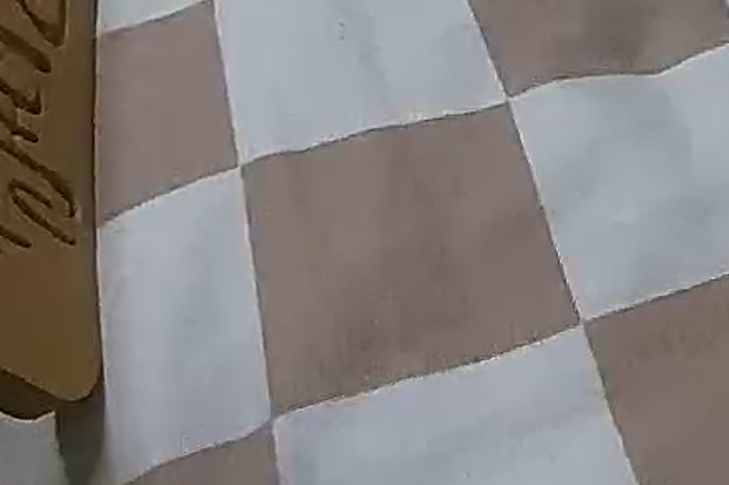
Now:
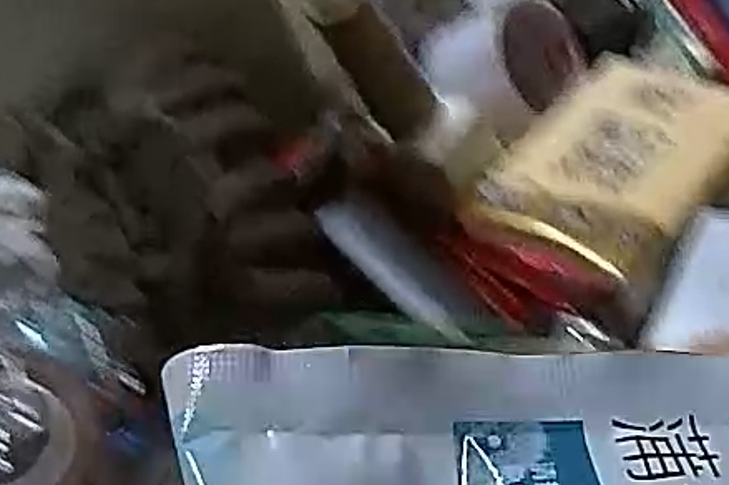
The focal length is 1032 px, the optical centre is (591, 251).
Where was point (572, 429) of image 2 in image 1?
moved
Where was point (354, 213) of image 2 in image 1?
out of view
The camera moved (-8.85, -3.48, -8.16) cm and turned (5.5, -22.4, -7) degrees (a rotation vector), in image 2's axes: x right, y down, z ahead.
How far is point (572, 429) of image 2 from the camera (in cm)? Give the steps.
Same point in image 1: it moved, so can't triangulate
Depth ≈ 10.4 cm
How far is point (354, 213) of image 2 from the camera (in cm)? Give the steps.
Same point in image 1: out of view, so can't triangulate
Depth ≈ 26.5 cm
